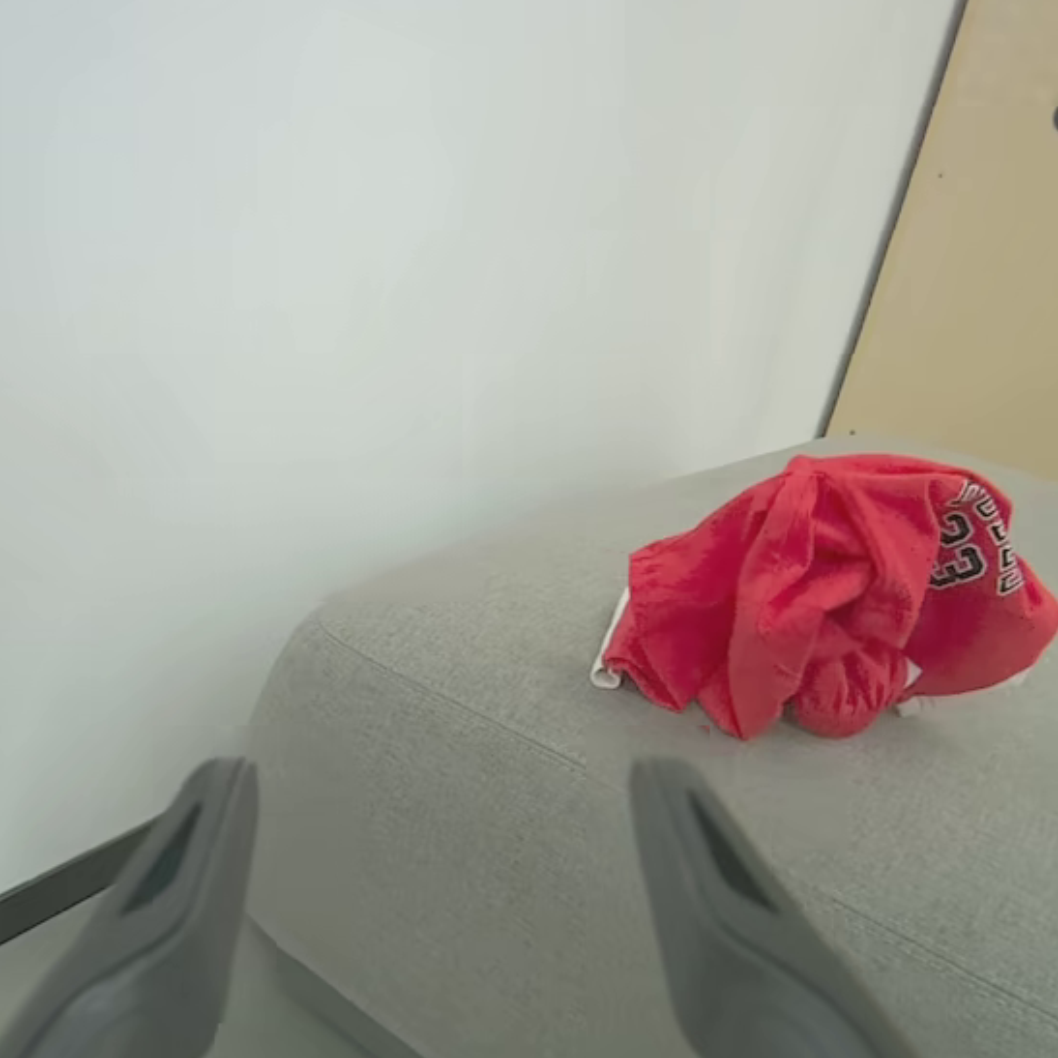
approx. length of the crumpled red garment - 197 mm
the crumpled red garment depth value - 409 mm
